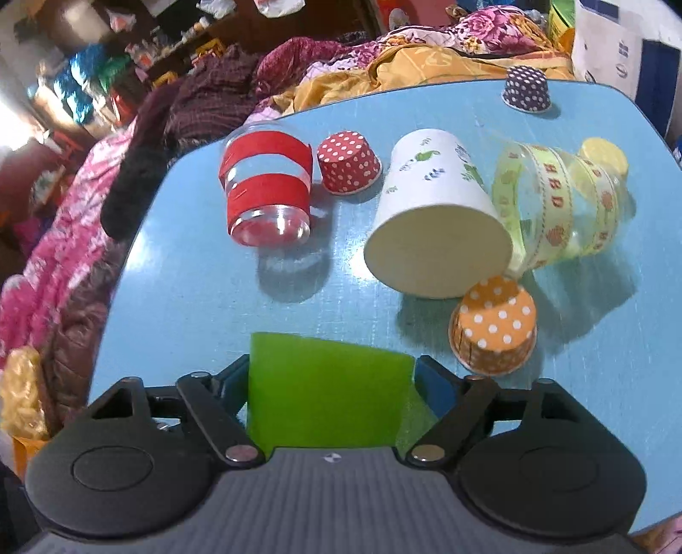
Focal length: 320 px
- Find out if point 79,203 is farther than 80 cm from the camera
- Yes.
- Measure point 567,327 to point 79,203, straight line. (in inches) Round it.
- About 74 in.
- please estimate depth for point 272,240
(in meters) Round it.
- Its depth is about 0.22 m.
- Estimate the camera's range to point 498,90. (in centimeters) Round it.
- The camera is 23 cm from point 498,90.
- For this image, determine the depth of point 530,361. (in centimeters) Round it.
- Roughly 14 cm.
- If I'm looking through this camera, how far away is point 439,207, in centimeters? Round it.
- That's 12 cm.
